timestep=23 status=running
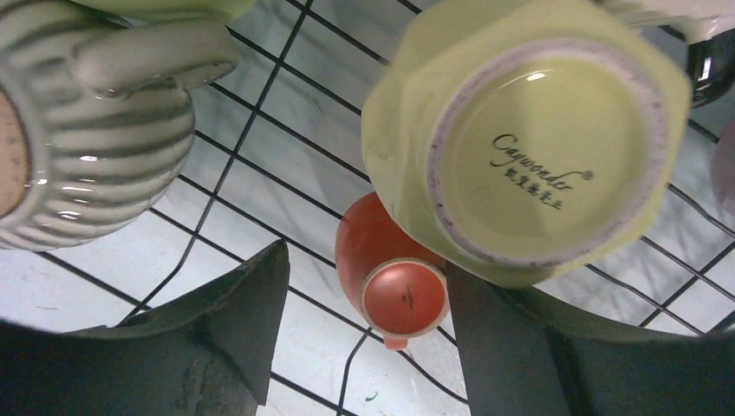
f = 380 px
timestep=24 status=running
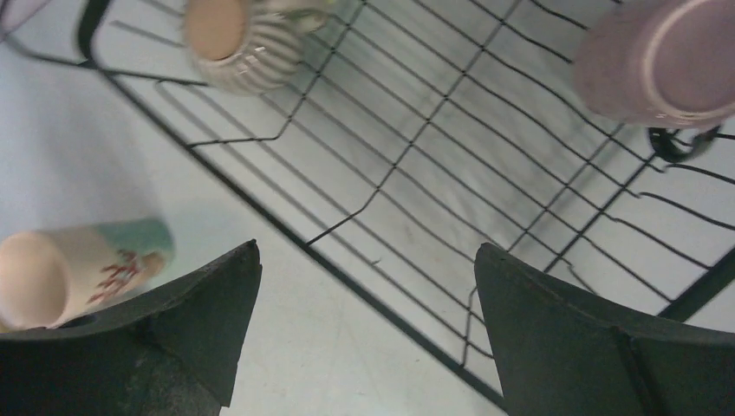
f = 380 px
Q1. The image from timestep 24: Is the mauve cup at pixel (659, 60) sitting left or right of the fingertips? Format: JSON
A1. {"value": "right"}

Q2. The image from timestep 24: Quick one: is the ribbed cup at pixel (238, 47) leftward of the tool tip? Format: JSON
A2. {"value": true}

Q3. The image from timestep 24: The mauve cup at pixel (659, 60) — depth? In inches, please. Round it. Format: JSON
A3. {"value_in": 9}

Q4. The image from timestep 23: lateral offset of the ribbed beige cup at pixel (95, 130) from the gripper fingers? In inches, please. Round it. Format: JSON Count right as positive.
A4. {"right_in": -4}

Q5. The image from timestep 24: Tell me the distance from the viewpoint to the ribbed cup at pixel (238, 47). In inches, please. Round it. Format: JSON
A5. {"value_in": 12}

